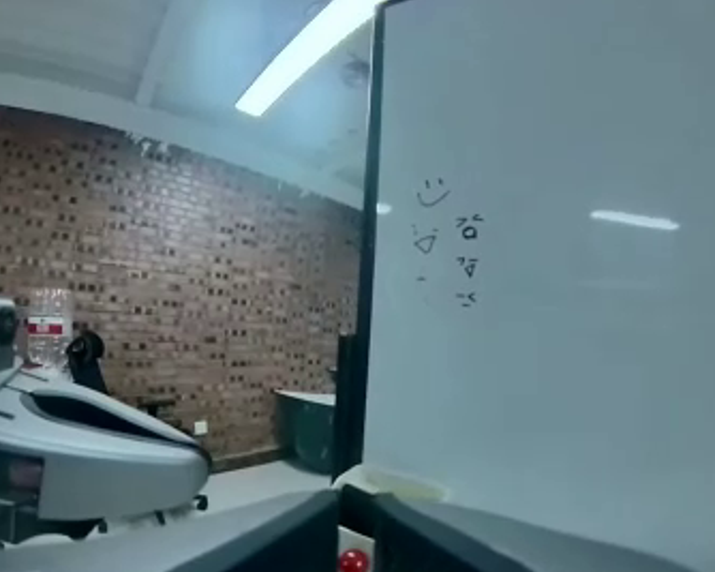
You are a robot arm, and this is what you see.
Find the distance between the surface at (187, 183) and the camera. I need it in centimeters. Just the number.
229.9
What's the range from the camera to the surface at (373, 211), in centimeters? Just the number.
42.5
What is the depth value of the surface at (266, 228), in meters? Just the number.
2.730
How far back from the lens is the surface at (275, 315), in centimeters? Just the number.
269.5
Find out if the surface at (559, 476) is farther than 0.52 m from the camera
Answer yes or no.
No.
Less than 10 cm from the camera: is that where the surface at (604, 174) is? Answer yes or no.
No.
